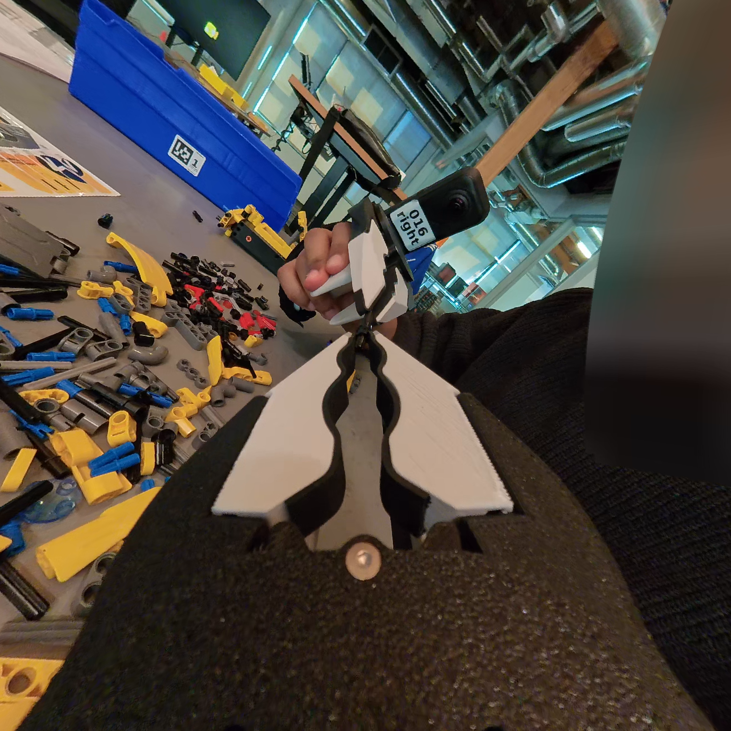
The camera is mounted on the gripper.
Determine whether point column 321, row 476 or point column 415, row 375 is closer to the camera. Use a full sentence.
Depth-wise, of point column 321, row 476 and point column 415, row 375, the nearer is point column 321, row 476.

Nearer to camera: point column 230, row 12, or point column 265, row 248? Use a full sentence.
Out of point column 230, row 12 and point column 265, row 248, closest to the camera is point column 265, row 248.

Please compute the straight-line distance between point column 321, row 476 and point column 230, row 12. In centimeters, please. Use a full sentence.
The distance separating point column 321, row 476 and point column 230, row 12 is roughly 650.9 centimetres.

